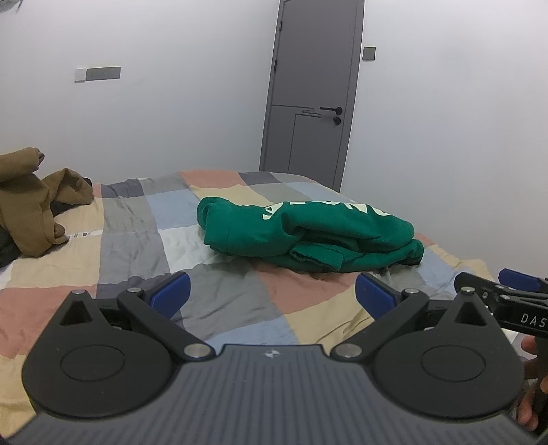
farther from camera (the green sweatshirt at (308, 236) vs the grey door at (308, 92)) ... the grey door
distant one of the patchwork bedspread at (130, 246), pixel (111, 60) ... pixel (111, 60)
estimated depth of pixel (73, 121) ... 127 cm
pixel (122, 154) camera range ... 161 cm
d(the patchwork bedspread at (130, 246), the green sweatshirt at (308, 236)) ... 40 cm
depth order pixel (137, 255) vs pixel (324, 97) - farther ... pixel (324, 97)
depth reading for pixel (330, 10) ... 136 cm
